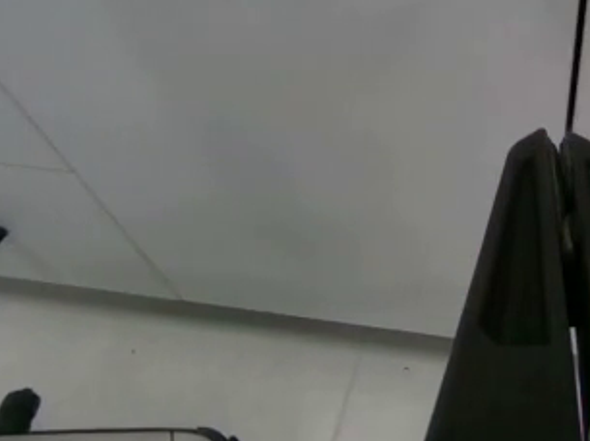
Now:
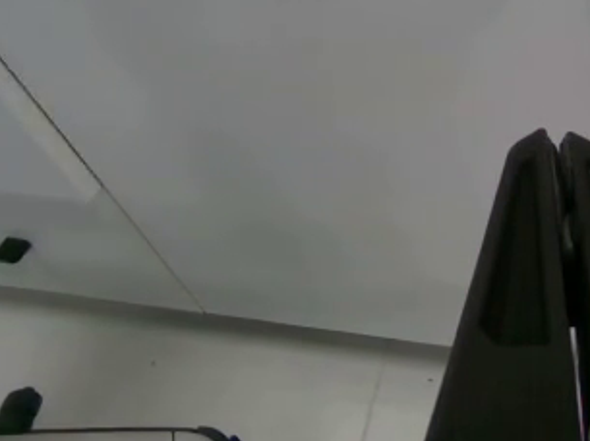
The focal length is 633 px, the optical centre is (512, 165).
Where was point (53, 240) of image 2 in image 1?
[28, 226]
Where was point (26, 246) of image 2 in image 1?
[2, 233]
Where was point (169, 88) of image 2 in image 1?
[132, 72]
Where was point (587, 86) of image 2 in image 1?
[533, 69]
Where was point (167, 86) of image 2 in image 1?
[130, 70]
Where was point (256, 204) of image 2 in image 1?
[224, 189]
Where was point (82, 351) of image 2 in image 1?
[61, 340]
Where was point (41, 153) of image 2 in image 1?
[12, 139]
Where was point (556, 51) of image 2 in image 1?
[500, 35]
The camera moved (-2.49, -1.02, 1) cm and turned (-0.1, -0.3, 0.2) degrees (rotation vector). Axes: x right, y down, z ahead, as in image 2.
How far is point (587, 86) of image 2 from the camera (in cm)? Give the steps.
Match in image 1: (533, 69)
Lens distortion: small
With the camera's turn undone = (533, 69) rotated by (0.1, 0.3, -0.2) degrees = (536, 68)
Parallax in x = 536 - 587 = -51 px
Pixels from centre = 536 - 512 = 24 px
Depth = (focal length · move right - pixels from centre · move ahead) / parallax = (633 · (-2.49) - 24 · 1) / (-51) = (-1576.17 - 24) / (-51) = -1600.17 / (-51) = 31.4 cm
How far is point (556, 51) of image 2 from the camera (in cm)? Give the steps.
Match in image 1: (500, 35)
Lens distortion: small
With the camera's turn undone = (500, 35) rotated by (0.1, 0.3, -0.2) degrees = (503, 34)
Parallax in x = 503 - 556 = -53 px
Pixels from centre = 503 - 512 = -9 px
Depth = (focal length · move right - pixels from centre · move ahead) / parallax = (633 · (-2.49) - (-9) · 1) / (-53) = (-1576.17 - (-9)) / (-53) = -1567.17 / (-53) = 29.6 cm
